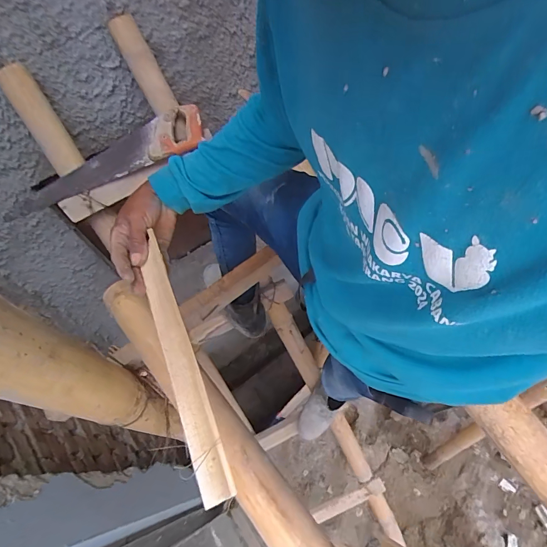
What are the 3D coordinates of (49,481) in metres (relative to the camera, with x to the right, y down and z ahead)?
(-0.431, 0.402, 0.707)

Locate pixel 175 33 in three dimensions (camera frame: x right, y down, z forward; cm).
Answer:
(-24.0, -58.8, 93.7)

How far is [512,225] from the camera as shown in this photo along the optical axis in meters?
0.16

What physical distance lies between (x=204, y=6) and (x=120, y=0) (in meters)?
0.20

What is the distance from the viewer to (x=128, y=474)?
104.8cm

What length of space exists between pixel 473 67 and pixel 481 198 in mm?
54

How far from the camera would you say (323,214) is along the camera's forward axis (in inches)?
16.74

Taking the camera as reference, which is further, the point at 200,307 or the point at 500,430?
the point at 200,307

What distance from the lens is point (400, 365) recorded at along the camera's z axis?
394 mm

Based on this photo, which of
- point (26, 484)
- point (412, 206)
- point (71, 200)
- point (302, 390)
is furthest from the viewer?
point (302, 390)

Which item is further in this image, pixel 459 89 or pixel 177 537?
pixel 177 537

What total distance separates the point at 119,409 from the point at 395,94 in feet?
1.89

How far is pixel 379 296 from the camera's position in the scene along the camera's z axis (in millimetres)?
314

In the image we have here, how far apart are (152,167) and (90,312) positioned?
90.4cm

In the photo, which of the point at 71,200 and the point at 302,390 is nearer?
the point at 71,200

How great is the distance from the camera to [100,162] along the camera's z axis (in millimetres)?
854

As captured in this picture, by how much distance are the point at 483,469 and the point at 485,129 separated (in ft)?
9.33

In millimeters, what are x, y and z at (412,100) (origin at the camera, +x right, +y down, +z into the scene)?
(63, -78, 166)

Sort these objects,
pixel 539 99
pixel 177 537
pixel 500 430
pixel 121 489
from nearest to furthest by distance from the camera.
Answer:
pixel 539 99 < pixel 500 430 < pixel 121 489 < pixel 177 537

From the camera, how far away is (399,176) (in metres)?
0.20

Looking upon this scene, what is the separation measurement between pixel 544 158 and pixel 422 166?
5.3cm

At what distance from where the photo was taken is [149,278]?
19.06 inches

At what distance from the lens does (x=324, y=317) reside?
0.49 m
